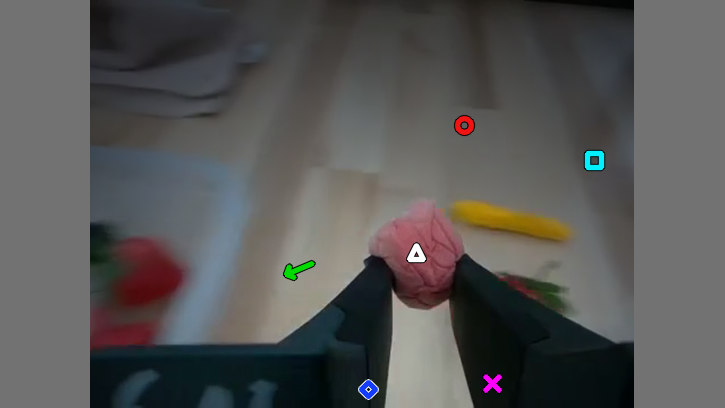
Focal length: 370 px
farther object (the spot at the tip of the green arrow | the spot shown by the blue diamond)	The spot at the tip of the green arrow.
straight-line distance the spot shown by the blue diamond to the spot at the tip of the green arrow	13.9 cm.
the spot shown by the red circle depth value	27.2 cm.
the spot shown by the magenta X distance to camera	7.2 cm.
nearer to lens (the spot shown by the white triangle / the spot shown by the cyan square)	The spot shown by the white triangle.
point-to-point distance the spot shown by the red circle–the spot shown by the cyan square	9.5 cm.
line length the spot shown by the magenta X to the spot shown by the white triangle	3.7 cm.
